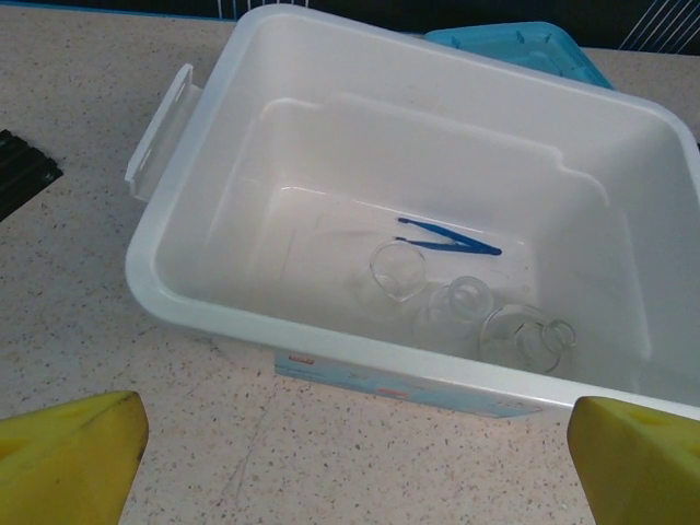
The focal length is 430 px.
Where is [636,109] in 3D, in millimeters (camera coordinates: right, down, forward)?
(208, -111, 306)

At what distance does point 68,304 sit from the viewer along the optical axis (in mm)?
342

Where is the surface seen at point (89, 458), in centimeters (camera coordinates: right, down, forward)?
(-4.7, 3.5, 7.6)

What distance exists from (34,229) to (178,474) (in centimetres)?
24.5

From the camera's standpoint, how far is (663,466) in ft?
0.22

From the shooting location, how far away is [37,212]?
1.227 ft

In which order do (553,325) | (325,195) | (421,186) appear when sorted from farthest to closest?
(325,195) > (421,186) > (553,325)

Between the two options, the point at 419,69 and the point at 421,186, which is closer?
the point at 419,69

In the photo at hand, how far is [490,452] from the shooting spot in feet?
1.13

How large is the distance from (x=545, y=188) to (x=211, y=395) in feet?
1.09

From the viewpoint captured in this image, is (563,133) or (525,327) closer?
(563,133)

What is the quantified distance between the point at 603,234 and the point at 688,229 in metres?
0.07

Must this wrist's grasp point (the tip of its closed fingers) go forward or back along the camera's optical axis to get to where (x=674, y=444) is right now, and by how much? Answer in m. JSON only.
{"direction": "back", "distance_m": 0.025}

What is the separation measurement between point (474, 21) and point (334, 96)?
39.0cm

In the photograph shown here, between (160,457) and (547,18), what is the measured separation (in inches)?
28.26

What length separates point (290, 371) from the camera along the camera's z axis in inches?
12.28

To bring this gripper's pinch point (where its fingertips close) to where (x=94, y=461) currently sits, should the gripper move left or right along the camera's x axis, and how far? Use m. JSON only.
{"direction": "left", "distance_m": 0.048}

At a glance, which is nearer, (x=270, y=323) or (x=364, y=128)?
(x=270, y=323)

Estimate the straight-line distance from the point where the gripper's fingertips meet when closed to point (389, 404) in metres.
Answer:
0.27

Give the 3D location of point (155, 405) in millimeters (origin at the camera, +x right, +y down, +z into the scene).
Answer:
(-147, 108, 320)

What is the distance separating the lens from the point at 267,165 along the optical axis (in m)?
0.37

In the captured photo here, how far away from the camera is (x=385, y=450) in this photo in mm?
332

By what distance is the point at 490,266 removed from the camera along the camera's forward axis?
0.42m

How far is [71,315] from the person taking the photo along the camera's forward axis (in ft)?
1.11

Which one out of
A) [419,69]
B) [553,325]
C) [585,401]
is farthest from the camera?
[553,325]

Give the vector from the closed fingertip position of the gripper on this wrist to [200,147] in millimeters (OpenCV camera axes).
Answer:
(-82, -96, 136)

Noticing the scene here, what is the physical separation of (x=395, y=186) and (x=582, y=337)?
208 millimetres
